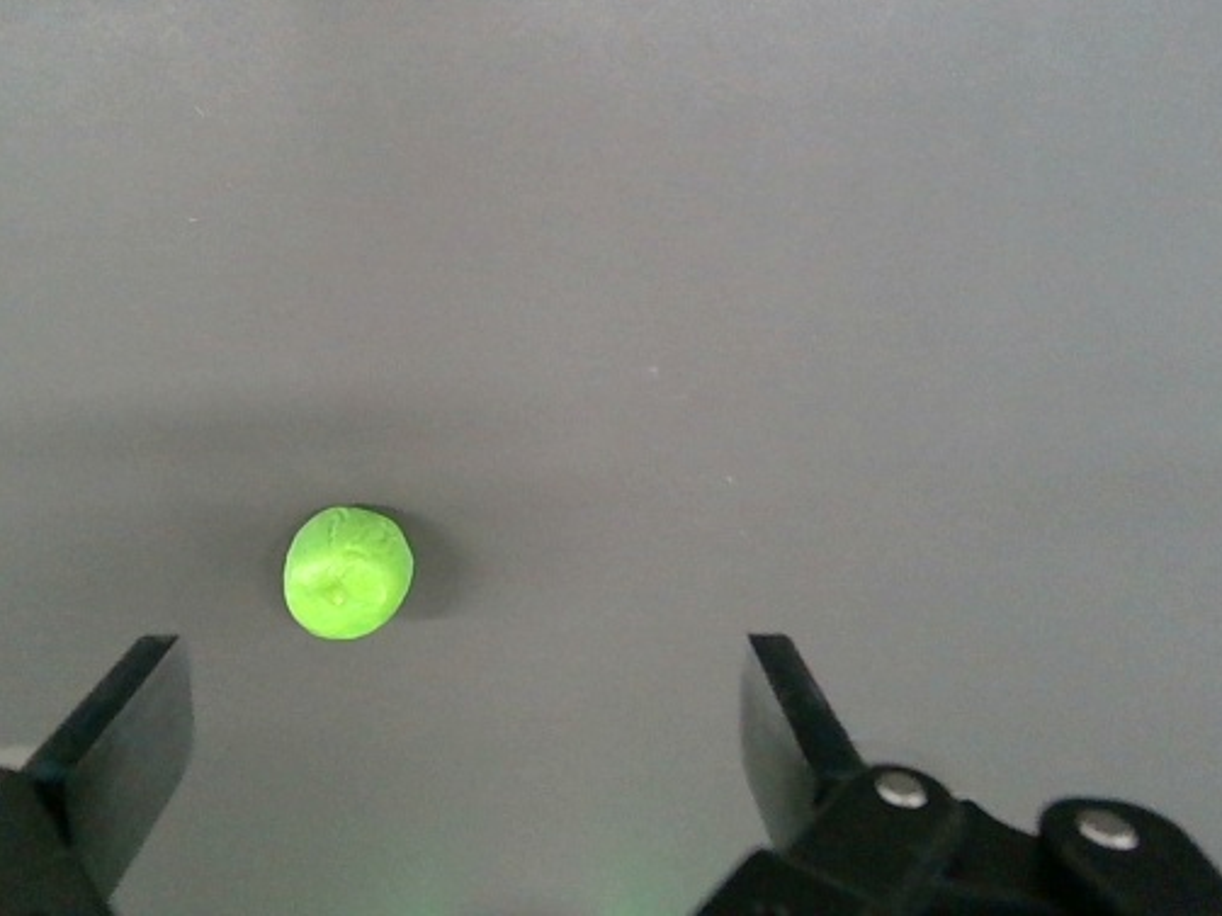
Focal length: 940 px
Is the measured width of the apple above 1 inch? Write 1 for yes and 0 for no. 1
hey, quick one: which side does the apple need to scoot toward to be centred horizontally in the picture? Right
